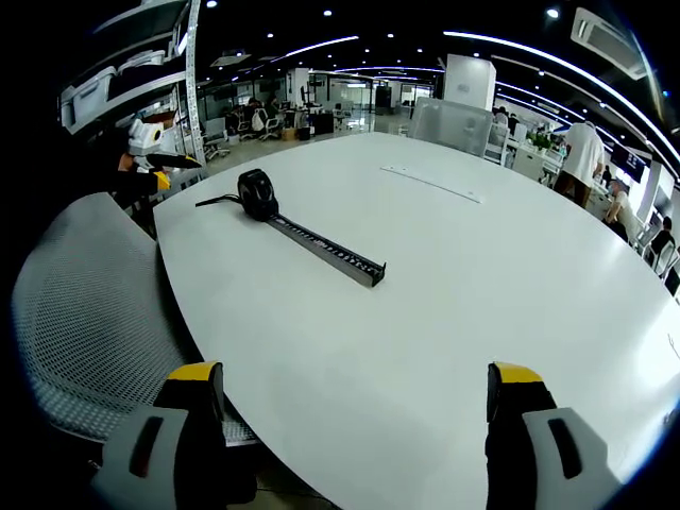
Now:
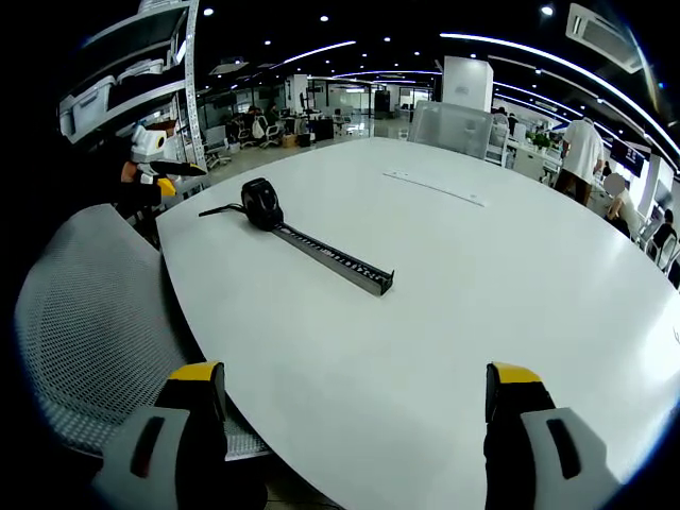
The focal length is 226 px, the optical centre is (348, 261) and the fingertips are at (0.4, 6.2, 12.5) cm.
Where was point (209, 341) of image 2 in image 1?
[203, 332]
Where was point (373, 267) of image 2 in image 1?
[365, 258]
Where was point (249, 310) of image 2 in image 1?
[242, 301]
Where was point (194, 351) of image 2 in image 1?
[189, 342]
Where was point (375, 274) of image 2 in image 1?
[367, 266]
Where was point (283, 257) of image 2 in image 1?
[277, 248]
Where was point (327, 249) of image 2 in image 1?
[321, 240]
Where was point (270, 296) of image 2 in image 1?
[263, 287]
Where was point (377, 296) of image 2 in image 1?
[369, 288]
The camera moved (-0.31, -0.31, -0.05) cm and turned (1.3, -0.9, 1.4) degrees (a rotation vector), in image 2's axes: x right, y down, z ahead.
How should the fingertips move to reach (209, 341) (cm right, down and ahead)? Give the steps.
Same point in image 1: (203, 332)
Lens distortion: too large to triangulate
Depth ≈ 22.0 cm
Right of the camera ≈ -16.5 cm
Down from the camera ≈ 9.5 cm
From the fingertips = (right, down, depth) - fingertips = (-16.5, 9.5, 22.0) - (0.4, 6.2, 12.5) = (-16.9, 3.3, 9.5) cm
Would closing now pinch that exact spot? no
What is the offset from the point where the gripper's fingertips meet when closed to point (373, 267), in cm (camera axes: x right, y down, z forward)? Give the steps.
Same point in image 1: (365, 258)
Lens distortion: small
Without the rotation = (365, 258) rotated by (-1.3, 0.9, -1.4) degrees = (369, 263)
Shift in x = 369 - 373 = -4 px, too small to triangulate
Depth ≈ 28.9 cm
Right of the camera = (x - centre x) · depth / focal length = (373 - 348) · 28.9 / 226 = 3.2 cm
Down from the camera = (y - centre y) · depth / focal length = (267 - 261) · 28.9 / 226 = 0.8 cm
From the fingertips = (right, down, depth) - fingertips = (3.2, 0.8, 28.9) - (0.4, 6.2, 12.5) = (2.8, -5.4, 16.4) cm
Would closing now pinch that exact spot? no
